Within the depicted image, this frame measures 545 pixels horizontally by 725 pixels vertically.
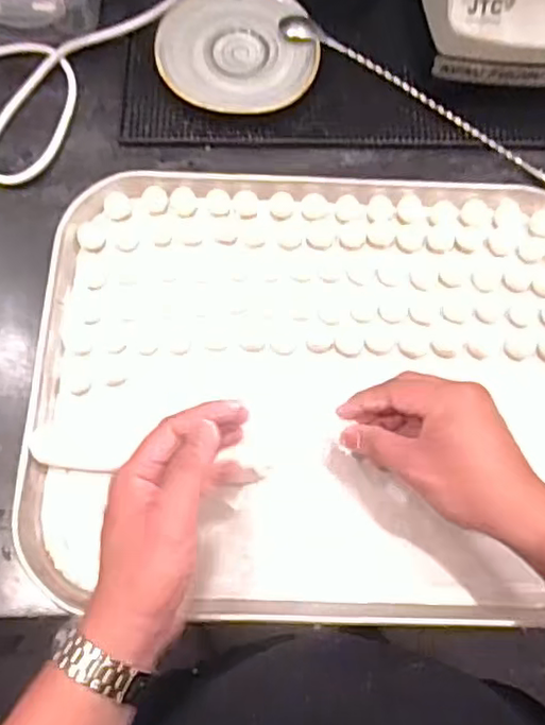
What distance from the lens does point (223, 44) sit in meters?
0.615

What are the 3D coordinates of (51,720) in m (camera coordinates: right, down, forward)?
(-0.115, 0.186, 0.343)

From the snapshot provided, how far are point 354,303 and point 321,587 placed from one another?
9.10 inches

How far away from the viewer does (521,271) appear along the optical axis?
0.564 meters

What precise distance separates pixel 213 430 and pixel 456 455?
15.3 cm

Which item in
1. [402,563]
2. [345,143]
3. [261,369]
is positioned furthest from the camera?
[345,143]

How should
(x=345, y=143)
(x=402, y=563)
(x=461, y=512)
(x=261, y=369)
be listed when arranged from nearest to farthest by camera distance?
(x=461, y=512), (x=402, y=563), (x=261, y=369), (x=345, y=143)

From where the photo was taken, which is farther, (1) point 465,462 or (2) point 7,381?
(2) point 7,381

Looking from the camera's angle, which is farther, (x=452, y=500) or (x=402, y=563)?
(x=402, y=563)

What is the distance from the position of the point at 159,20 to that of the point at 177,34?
0.86 inches

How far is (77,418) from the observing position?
51.4 cm

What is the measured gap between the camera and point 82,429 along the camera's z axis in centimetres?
51.4

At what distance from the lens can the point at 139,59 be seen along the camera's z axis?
0.616 m

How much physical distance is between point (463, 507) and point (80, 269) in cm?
35.7

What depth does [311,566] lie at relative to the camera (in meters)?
0.487

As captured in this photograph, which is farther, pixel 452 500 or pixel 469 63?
pixel 469 63

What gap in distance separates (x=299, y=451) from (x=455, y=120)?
33.6 cm

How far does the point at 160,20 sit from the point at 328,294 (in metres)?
0.305

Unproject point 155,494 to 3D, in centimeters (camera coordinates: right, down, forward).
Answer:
(-6.7, 7.6, 38.0)

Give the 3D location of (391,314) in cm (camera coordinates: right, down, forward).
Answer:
(10.0, -4.0, 55.4)

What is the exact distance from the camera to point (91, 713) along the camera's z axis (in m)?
0.349

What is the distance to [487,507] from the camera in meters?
0.405

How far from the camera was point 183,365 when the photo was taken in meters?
0.545
